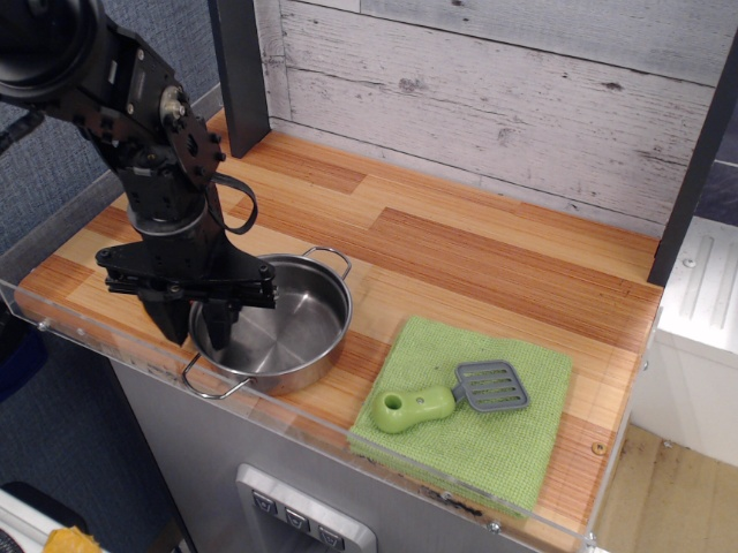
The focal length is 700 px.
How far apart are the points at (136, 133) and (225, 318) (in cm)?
14.2
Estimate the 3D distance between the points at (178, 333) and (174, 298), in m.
0.025
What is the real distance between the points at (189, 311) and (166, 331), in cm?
2.7
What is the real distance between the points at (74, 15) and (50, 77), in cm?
2.2
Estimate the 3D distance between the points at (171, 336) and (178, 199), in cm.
11.9
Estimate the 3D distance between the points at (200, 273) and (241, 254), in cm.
2.7
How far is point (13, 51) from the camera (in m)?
0.224
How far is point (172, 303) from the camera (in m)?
0.419
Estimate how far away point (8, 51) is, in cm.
22.4
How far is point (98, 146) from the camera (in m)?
0.327
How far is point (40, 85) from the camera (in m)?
0.233
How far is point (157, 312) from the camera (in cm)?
41.2
